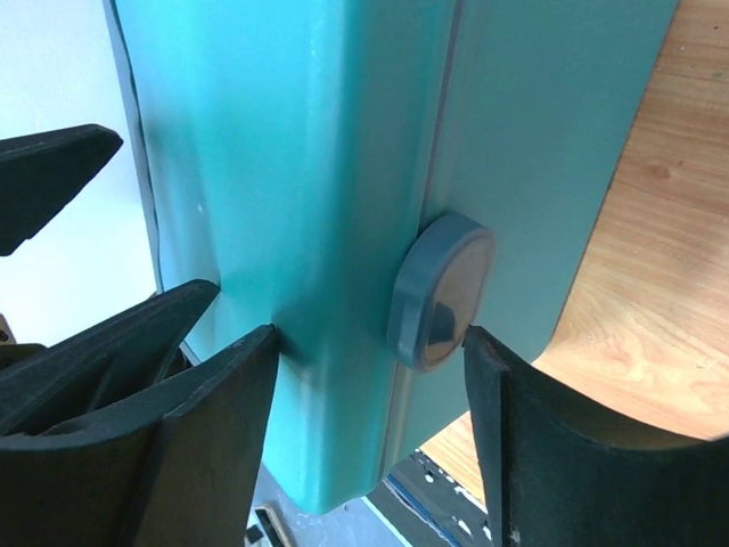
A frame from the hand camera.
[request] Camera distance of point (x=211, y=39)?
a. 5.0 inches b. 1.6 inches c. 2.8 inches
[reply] a
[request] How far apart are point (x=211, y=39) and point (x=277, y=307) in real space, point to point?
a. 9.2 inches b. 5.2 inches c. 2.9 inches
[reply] c
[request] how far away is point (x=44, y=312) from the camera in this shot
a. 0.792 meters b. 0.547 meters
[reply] a
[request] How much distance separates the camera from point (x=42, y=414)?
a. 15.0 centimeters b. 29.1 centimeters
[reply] a
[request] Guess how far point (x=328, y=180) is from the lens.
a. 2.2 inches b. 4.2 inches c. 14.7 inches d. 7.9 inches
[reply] b
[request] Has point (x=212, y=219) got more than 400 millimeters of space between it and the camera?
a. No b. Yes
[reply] a
